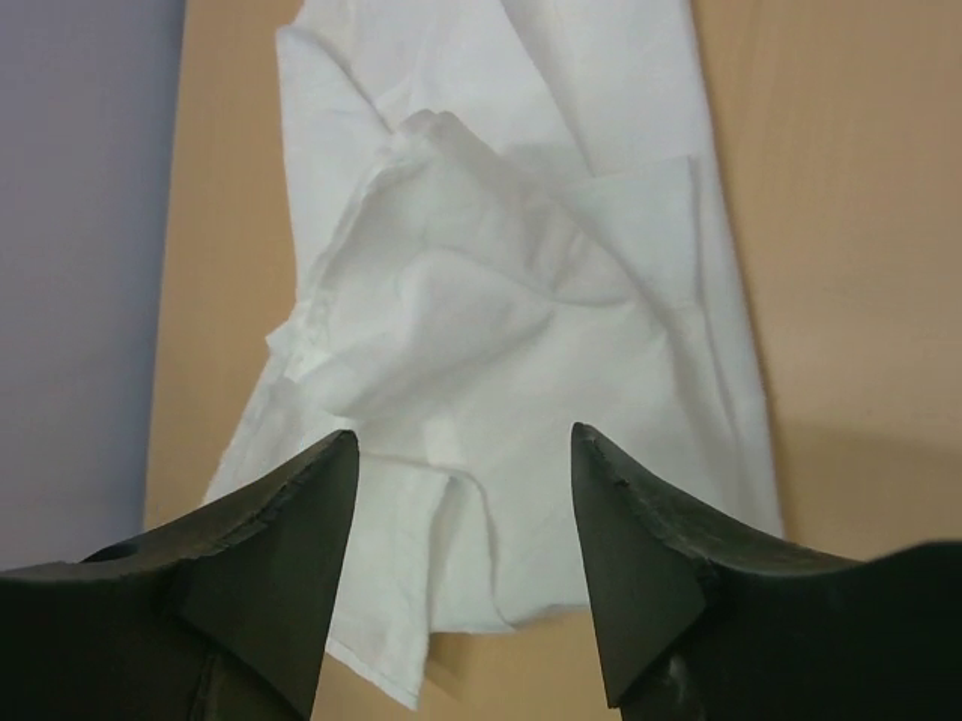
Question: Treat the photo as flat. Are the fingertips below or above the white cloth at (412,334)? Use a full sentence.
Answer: The fingertips appear below the white cloth at (412,334) in the photo.

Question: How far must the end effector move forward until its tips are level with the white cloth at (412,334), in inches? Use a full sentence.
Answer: In the pointing direction, the distance still to close between the jaws and the white cloth at (412,334) is 2.8 in.

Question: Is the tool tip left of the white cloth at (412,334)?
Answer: No.

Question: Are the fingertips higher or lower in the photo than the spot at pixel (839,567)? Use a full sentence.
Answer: In the photo, the fingertips appear higher than the spot at pixel (839,567).

